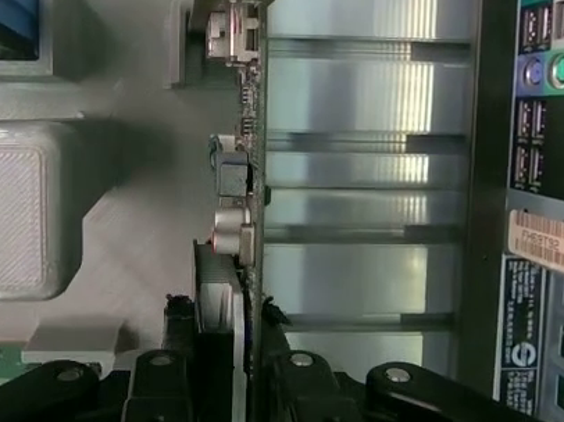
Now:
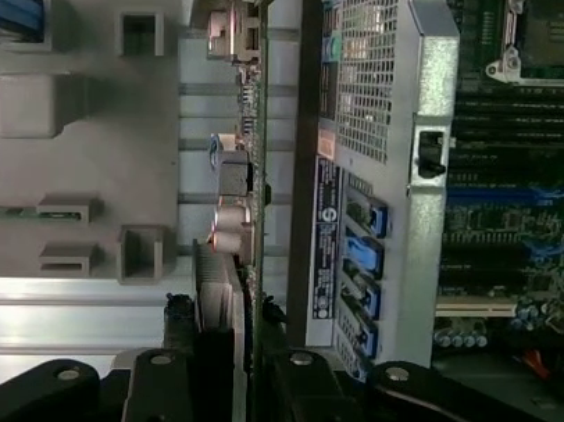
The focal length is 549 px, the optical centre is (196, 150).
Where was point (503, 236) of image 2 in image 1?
out of view
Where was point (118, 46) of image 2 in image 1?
[178, 67]
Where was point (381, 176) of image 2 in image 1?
out of view
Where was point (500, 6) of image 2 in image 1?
out of view
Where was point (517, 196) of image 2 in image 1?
out of view
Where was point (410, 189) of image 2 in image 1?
out of view
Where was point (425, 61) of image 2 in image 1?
out of view
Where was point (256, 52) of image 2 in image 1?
moved
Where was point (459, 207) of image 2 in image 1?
out of view
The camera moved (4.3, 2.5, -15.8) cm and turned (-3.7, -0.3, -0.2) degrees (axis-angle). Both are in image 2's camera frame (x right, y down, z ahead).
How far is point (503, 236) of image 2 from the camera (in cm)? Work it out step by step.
Same point in image 1: out of view, so can't triangulate
Estimated depth ~ 39.2 cm
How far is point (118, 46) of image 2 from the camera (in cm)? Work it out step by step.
Same point in image 1: (178, 67)
Lens distortion: small
With the camera's turn undone = (178, 67) rotated by (3.7, 0.3, 0.2) degrees = (181, 30)
Disparity in x = 181 - 118 = 63 px
Pixels from centre = 181 - 196 = -15 px
Depth = (focal length * move right - pixels from centre * move ahead) / disparity = (549 * 4.3 - (-15) * (-15.8)) / 63 = (2360.7 - 237) / 63 = 2123.7 / 63 = 33.7 cm
